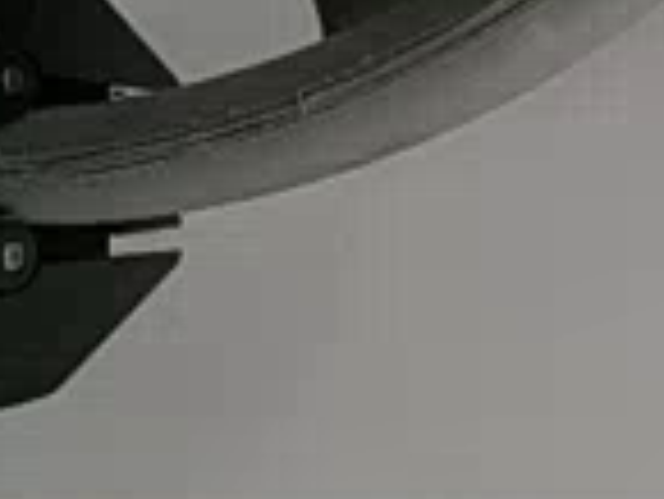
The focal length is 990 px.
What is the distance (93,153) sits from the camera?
0.397 ft

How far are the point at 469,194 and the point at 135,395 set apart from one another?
6.56 inches

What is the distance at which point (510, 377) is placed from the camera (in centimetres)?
40.4

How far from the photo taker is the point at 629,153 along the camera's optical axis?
1.210 feet

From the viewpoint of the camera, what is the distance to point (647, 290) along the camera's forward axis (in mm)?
380

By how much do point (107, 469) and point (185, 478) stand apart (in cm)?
3.4

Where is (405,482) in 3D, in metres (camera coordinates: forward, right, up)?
(0.427, 0.032, -0.098)

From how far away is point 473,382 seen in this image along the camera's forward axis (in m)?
0.408

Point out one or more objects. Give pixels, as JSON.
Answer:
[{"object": "gray spoked wheel", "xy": [519, 38]}]

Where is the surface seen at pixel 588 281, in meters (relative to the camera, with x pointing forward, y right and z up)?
(0.385, 0.101, -0.013)

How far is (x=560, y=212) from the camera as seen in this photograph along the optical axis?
1.252 feet

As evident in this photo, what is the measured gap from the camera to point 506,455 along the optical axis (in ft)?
1.354

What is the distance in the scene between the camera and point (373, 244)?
0.405 m

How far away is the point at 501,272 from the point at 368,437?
9.1 centimetres
